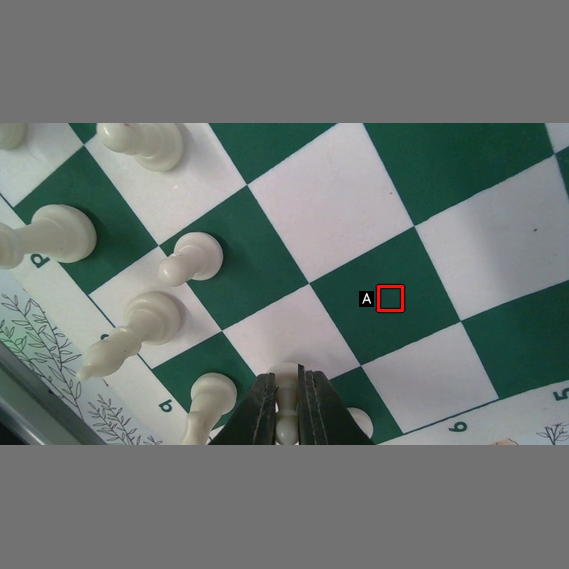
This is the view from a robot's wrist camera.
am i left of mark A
Yes.
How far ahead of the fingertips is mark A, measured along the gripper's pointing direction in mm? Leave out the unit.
14
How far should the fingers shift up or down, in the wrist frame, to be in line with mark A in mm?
up: 27
